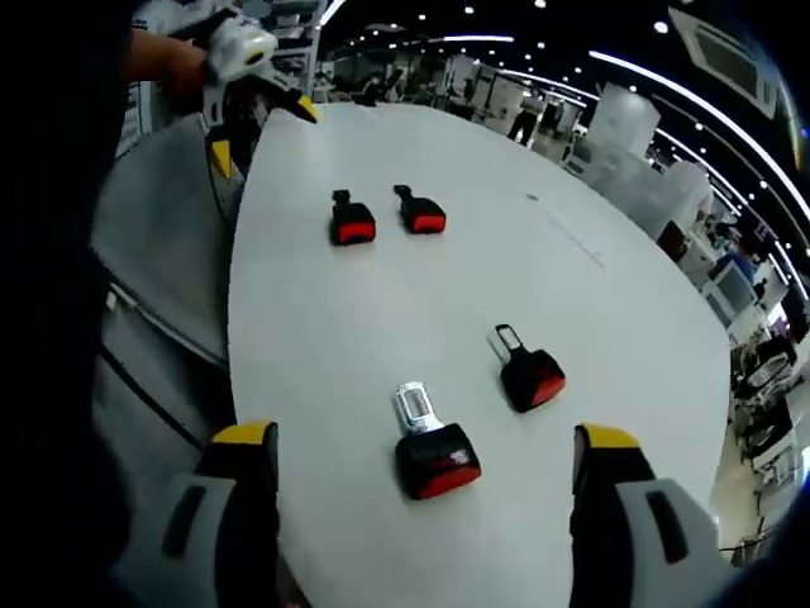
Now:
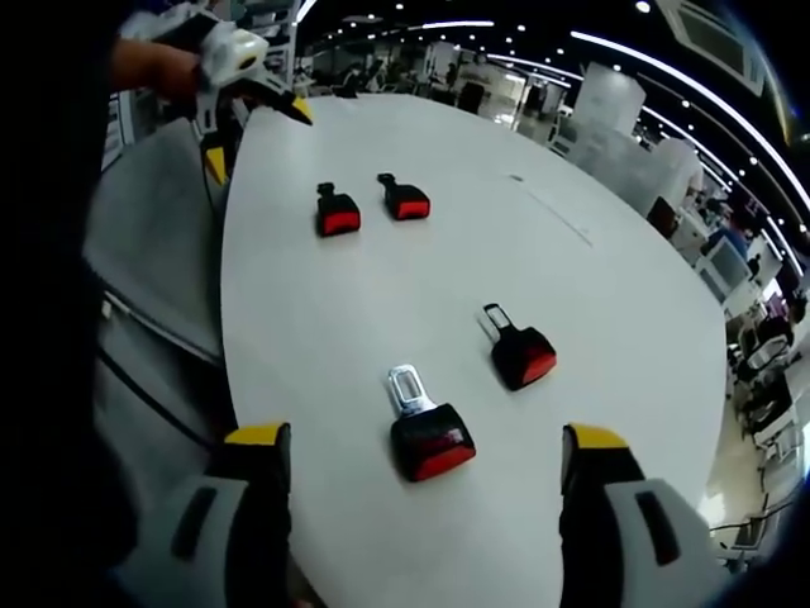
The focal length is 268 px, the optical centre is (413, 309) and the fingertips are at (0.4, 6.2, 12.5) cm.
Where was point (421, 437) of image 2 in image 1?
[427, 456]
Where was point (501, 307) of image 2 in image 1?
[513, 328]
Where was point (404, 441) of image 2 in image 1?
[410, 459]
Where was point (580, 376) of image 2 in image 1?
[588, 399]
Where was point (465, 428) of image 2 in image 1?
[471, 448]
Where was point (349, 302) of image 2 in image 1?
[361, 313]
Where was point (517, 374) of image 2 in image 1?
[525, 396]
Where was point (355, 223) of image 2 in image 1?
[369, 234]
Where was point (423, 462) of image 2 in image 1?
[428, 481]
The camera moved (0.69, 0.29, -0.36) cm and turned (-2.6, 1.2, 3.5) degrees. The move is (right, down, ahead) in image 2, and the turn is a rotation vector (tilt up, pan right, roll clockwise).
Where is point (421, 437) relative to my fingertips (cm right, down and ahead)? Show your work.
Same point in image 1: (427, 456)
Lens distortion: too large to triangulate
Depth by eye ~ 16.5 cm
Right of the camera ~ 0.5 cm
Down from the camera ~ 8.6 cm
Offset = (right, down, depth) - fingertips = (0.5, 8.6, 16.5) - (0.4, 6.2, 12.5) = (0.1, 2.4, 4.0) cm
Between the fingers? no
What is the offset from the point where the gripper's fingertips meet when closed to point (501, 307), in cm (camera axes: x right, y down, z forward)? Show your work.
Same point in image 1: (513, 328)
Lens distortion: small
Corrected for the turn = (513, 328) rotated by (2.6, -1.2, -3.5) degrees = (507, 310)
Disparity in x = 507 - 501 = 6 px, too small to triangulate
Depth by eye ~ 28.1 cm
Right of the camera ~ 9.7 cm
Down from the camera ~ -0.2 cm
Offset = (right, down, depth) - fingertips = (9.7, -0.2, 28.1) - (0.4, 6.2, 12.5) = (9.3, -6.4, 15.6) cm
Between the fingers? no
